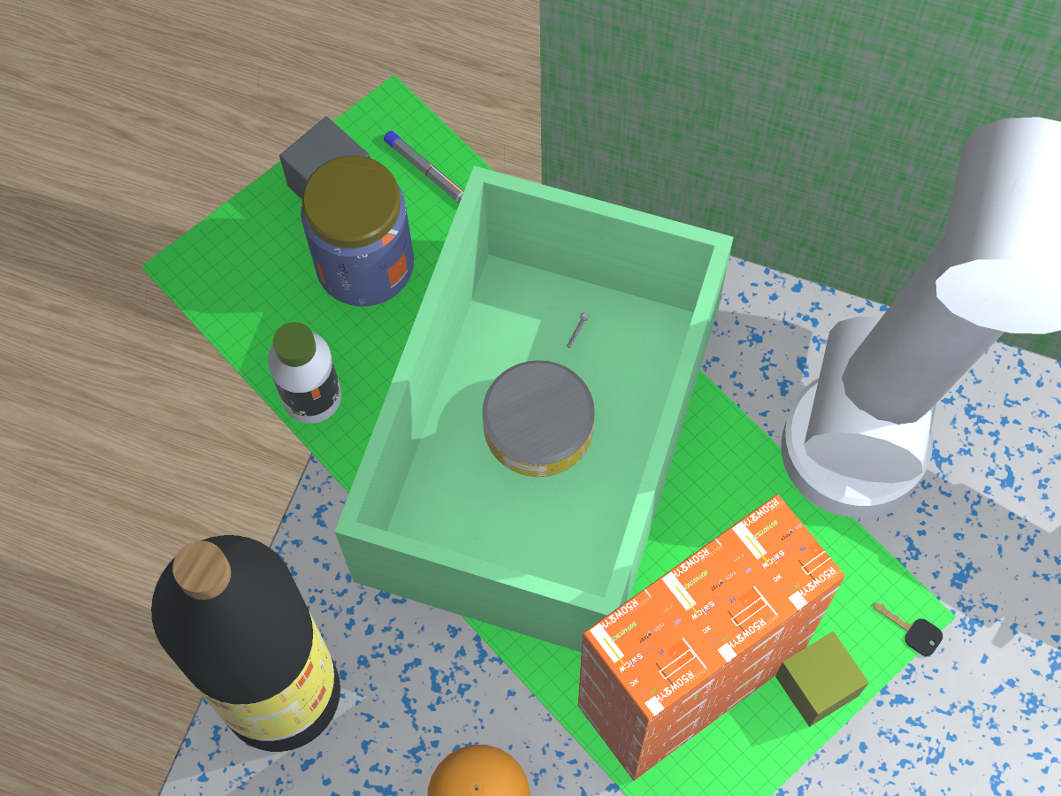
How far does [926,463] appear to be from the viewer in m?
1.278

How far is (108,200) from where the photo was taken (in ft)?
7.976

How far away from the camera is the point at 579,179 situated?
1913mm

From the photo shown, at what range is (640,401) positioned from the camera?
1333 millimetres

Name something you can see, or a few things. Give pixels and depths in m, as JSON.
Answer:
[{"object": "bottle", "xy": [247, 641], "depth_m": 1.010}, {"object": "key", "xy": [916, 632], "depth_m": 1.260}]

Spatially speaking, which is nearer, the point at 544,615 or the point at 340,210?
the point at 544,615

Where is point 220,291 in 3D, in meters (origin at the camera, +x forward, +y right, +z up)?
(1.377, -0.248, 0.085)

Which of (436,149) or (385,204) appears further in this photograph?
(436,149)

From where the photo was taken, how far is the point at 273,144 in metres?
2.463

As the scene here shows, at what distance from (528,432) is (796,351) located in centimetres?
23.0

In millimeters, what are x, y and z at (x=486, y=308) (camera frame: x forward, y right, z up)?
(1365, -35, 71)

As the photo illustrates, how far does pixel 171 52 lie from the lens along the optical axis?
8.284ft

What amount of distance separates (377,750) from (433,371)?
283 millimetres

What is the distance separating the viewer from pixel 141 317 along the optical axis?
7.742 ft

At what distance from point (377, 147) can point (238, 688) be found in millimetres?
539

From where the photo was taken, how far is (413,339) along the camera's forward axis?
4.025 ft

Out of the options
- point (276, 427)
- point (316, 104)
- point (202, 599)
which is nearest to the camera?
point (202, 599)

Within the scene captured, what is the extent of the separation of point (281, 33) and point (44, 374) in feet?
2.033
